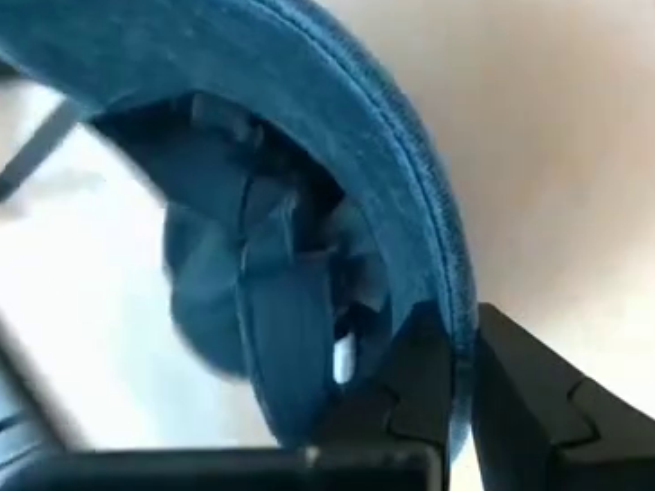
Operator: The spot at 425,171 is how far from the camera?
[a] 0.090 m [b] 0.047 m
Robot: a
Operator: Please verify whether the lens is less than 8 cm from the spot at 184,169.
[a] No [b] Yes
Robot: a
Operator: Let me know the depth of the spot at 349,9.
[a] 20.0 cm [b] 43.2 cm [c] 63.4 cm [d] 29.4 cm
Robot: a
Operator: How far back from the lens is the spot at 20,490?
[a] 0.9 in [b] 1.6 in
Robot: b
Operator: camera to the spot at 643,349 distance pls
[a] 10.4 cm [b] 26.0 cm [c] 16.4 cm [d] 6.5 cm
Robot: c
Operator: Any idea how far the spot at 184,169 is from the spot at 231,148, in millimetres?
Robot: 12 mm
